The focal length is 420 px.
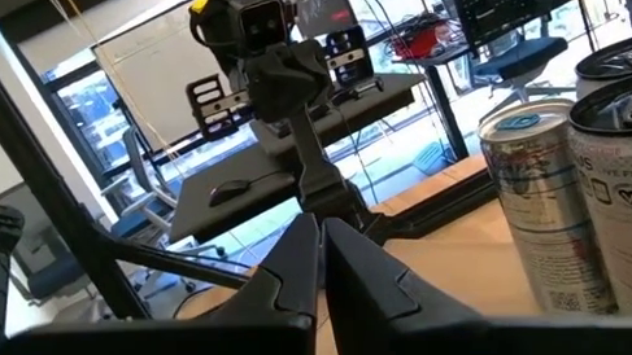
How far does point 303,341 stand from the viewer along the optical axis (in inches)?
1.42

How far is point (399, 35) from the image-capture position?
2677 mm

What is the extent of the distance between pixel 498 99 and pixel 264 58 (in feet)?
10.67

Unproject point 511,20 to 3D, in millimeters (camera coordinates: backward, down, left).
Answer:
(-2240, -832, -1026)

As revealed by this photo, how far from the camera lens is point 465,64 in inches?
128.33

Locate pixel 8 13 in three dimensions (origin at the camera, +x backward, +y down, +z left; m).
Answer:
(-3.209, -1.345, 2.524)

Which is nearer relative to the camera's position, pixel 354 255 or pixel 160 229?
pixel 354 255

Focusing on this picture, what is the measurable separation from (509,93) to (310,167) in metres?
2.95

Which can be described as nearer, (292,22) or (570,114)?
(570,114)

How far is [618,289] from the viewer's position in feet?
0.62

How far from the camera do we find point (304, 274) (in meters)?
0.07

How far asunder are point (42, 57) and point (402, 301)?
13.498ft

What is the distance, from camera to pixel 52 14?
325.7cm

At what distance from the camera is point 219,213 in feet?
3.54

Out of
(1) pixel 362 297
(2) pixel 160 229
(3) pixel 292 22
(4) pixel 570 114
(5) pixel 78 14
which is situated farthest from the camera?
(5) pixel 78 14

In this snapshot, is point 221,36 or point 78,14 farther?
point 78,14

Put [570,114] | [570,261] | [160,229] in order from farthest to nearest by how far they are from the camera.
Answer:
[160,229] → [570,261] → [570,114]

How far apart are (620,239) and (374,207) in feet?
2.30

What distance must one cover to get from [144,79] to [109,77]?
0.28m

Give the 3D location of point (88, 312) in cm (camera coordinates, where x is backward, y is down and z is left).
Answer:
(-312.8, 103.2, 173.2)

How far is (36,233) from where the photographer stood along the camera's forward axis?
2.96 metres

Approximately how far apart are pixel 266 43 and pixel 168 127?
3185 mm

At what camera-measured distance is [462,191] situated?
0.76m
